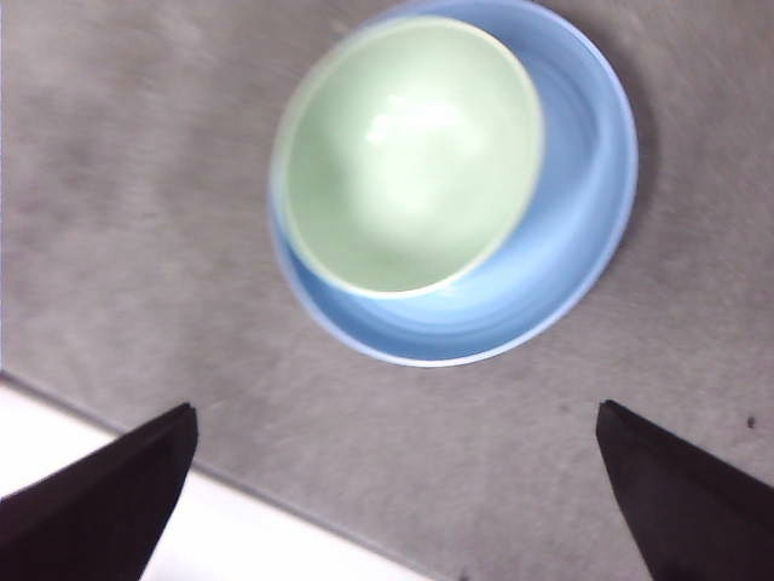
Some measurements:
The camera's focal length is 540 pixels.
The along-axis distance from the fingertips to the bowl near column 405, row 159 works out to 23cm.
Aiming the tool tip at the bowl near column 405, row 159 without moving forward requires 0cm right and 3cm up.
